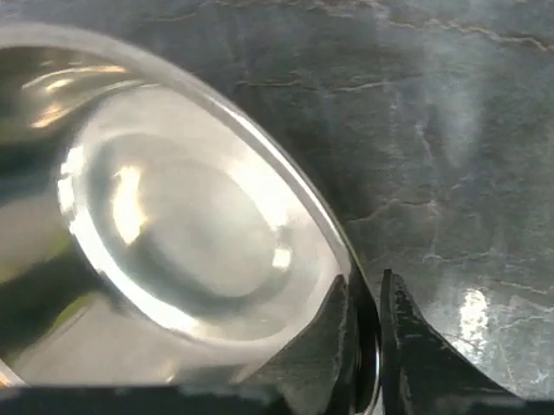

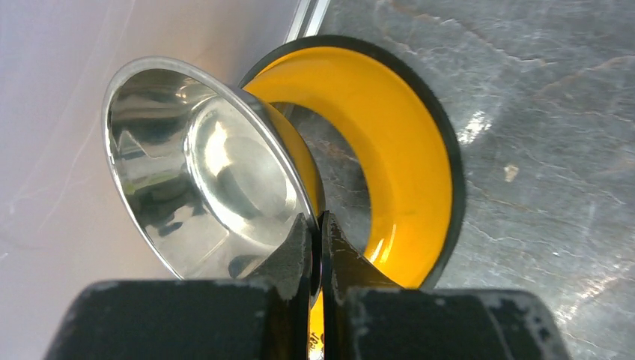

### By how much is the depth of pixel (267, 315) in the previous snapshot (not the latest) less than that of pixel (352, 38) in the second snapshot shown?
31 mm.

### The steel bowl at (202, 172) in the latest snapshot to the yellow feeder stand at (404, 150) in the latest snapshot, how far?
122 mm.

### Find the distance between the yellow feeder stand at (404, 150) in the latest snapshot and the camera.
178 mm.

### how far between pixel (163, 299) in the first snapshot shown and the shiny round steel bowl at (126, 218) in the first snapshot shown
30 mm.

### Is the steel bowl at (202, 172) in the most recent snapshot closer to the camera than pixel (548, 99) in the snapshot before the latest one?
No.

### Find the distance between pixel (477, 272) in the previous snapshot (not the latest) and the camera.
146 mm.

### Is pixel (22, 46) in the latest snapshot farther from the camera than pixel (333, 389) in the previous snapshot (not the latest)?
Yes.

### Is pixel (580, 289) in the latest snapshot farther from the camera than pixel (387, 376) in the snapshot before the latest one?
Yes.

